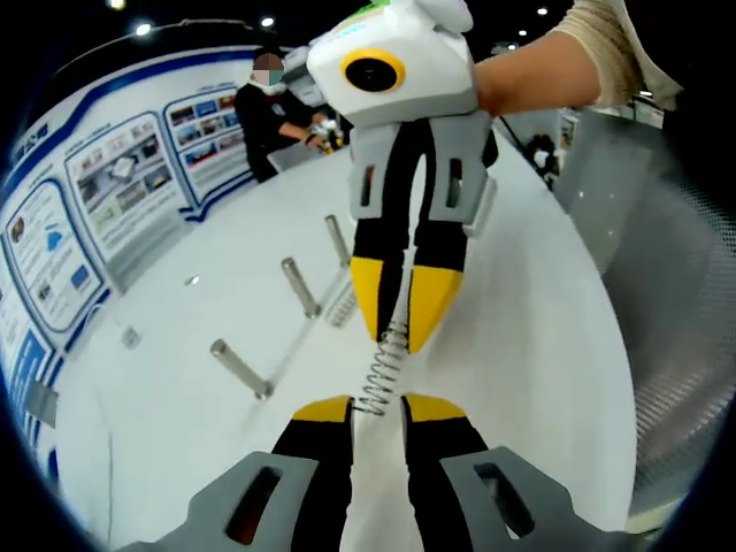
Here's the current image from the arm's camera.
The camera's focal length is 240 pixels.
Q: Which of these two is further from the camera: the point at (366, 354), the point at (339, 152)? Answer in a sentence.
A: Between the point at (366, 354) and the point at (339, 152), the object deeper in the scene is the point at (339, 152).
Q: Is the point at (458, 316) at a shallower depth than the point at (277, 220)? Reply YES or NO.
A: YES
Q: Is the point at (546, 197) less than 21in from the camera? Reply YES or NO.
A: YES
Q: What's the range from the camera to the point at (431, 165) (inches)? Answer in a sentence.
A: In camera coordinates, the point at (431, 165) has a depth of 4.5in.
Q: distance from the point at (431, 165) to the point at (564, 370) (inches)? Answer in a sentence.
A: The distance from the point at (431, 165) to the point at (564, 370) is 5.8in.
